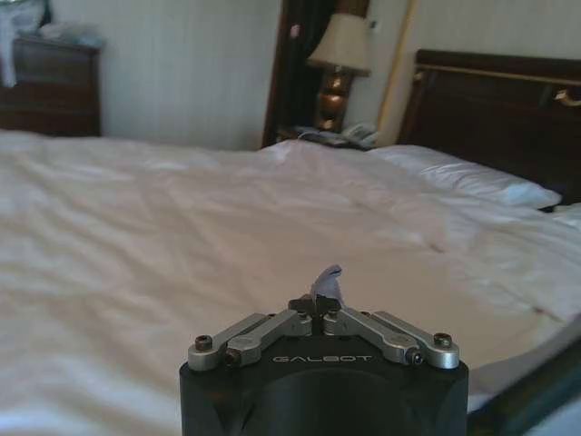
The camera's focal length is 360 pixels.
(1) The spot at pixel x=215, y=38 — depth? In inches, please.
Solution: Roughly 124.8 inches.
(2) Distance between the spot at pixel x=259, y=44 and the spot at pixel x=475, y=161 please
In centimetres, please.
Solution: 241.5 centimetres or so.
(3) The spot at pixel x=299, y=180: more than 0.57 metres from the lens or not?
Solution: Yes.
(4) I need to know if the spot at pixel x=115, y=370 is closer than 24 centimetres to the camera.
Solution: No.
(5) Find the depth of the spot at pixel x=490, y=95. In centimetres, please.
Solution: Around 178.9 centimetres.
